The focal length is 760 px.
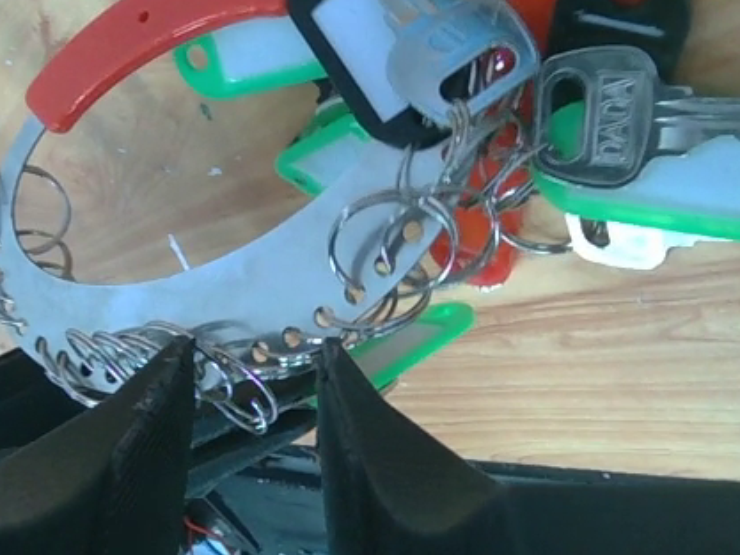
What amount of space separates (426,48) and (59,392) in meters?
0.135

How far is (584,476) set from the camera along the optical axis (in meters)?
0.249

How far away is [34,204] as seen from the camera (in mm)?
341

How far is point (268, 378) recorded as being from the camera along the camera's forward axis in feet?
0.522

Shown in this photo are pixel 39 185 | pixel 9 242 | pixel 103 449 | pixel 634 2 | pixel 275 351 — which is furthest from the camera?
pixel 39 185

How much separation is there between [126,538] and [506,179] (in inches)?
3.82

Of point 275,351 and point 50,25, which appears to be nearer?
point 275,351

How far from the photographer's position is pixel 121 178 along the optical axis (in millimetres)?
277

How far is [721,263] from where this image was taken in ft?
0.533

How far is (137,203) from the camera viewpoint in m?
0.284

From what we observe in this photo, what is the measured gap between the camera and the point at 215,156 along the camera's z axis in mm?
234

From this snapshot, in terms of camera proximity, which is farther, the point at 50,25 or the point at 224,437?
the point at 50,25

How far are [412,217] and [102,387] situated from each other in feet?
0.273

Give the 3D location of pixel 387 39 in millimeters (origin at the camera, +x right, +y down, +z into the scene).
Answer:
(3, -44, 141)

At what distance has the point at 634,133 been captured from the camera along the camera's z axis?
0.129 metres

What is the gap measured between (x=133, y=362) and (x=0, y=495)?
96 mm

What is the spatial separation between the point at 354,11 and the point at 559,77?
0.133ft

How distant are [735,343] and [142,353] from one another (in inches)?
5.08

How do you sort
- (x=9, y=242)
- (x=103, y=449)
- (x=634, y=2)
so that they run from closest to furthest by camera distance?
(x=103, y=449) < (x=634, y=2) < (x=9, y=242)

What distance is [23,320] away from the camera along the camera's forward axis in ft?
0.570

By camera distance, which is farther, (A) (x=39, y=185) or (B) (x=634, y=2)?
(A) (x=39, y=185)

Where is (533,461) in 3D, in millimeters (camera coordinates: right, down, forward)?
(52, 60, 259)

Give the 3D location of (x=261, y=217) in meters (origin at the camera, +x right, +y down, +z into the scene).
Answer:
(-0.035, -0.020, 0.245)
